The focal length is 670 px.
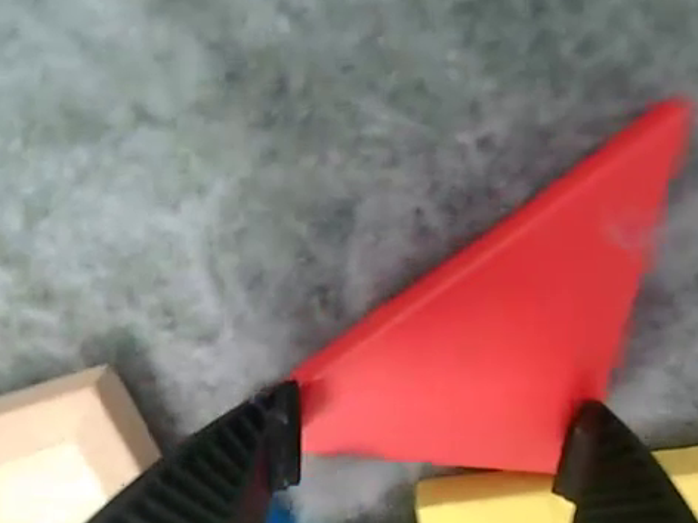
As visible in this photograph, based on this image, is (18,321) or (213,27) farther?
(18,321)

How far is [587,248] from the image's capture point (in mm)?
107

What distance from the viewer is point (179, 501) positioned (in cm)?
9.1

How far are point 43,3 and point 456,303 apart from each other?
0.079 metres

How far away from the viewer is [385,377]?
11.6 centimetres

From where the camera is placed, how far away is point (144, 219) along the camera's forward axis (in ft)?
0.379

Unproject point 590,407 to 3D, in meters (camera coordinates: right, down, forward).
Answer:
(0.040, 0.024, 0.113)

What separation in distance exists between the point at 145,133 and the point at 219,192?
15mm

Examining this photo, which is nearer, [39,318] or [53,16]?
[53,16]

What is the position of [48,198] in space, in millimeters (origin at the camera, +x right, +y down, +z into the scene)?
(-52, -11, 115)

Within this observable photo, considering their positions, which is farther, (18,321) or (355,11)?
(18,321)

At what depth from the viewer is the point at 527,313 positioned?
0.111 m

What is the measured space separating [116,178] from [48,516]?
2.75 inches

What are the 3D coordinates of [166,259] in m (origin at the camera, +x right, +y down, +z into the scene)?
(-0.032, 0.000, 0.118)

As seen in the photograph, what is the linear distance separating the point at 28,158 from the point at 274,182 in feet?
0.136

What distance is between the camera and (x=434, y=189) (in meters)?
0.111

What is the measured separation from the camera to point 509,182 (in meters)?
0.110

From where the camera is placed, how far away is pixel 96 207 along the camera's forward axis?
0.115m

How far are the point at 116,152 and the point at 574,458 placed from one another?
0.292ft

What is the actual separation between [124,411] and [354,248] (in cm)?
5.2

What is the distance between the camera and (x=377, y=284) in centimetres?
11.8
